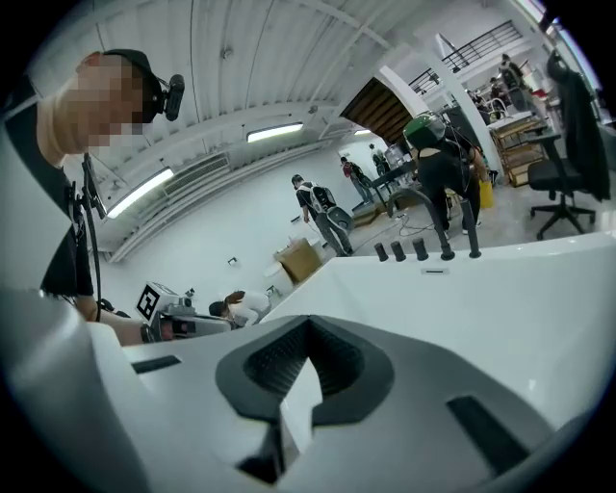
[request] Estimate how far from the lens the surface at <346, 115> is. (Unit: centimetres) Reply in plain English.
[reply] Relative to the camera, the surface at <346, 115> sits at a depth of 280.6cm.
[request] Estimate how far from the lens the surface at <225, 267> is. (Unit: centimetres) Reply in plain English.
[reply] Relative to the camera, the surface at <225, 267> sits at a depth of 271.1cm.
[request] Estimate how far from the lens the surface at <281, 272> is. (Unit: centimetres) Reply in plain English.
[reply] Relative to the camera, the surface at <281, 272> sits at a depth of 237.8cm.
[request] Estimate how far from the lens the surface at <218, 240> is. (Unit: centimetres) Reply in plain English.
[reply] Relative to the camera, the surface at <218, 240> sits at a depth of 271.5cm.
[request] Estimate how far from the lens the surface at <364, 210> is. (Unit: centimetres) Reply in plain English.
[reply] Relative to the camera, the surface at <364, 210> sits at a depth of 351.1cm.
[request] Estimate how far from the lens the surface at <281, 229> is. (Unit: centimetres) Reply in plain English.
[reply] Relative to the camera, the surface at <281, 229> sits at a depth of 327.7cm.
